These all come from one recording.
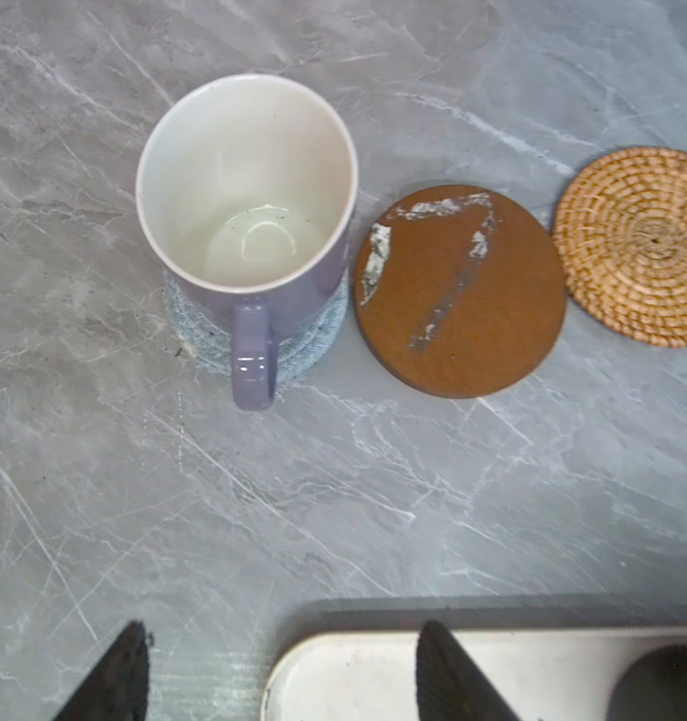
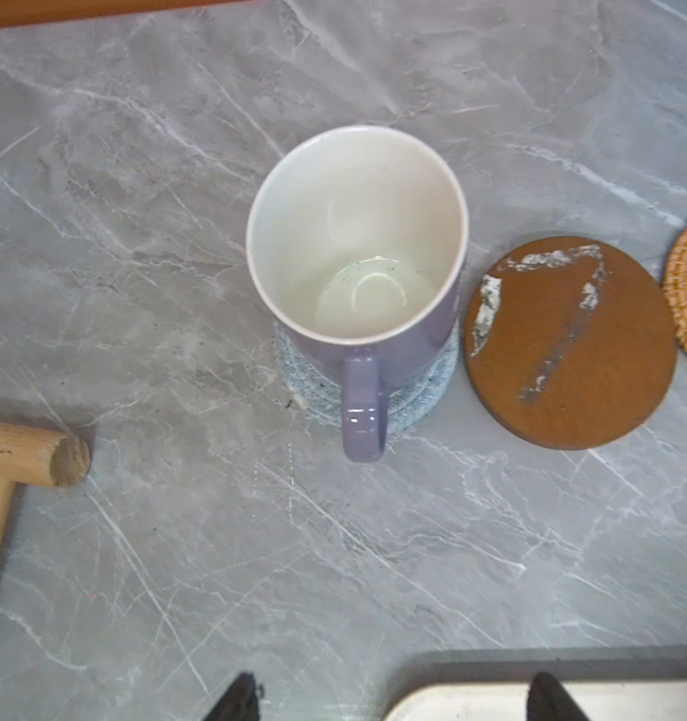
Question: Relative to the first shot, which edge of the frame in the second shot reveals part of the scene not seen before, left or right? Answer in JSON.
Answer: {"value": "left"}

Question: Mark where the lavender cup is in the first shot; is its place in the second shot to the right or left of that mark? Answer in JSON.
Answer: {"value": "right"}

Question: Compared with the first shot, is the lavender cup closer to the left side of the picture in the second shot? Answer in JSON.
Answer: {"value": "no"}

